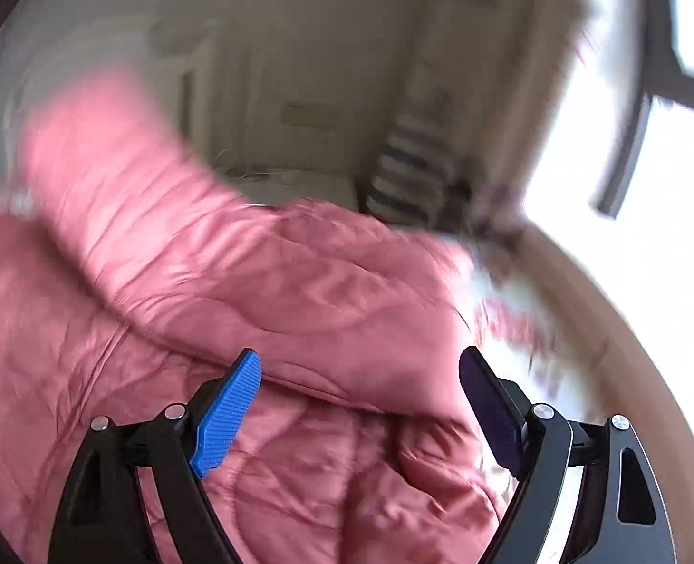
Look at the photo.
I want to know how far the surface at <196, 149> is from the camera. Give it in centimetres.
Around 91.1 cm.
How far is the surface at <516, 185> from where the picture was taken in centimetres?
Roughly 35.9 cm from the viewpoint.
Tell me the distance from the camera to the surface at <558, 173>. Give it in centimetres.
The camera is 54.6 cm from the surface at <558, 173>.
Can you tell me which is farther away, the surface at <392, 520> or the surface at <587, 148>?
Farther: the surface at <587, 148>
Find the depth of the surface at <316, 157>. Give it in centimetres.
Approximately 101.1 cm.
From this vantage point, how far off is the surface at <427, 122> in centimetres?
Somewhere near 64.4 cm.
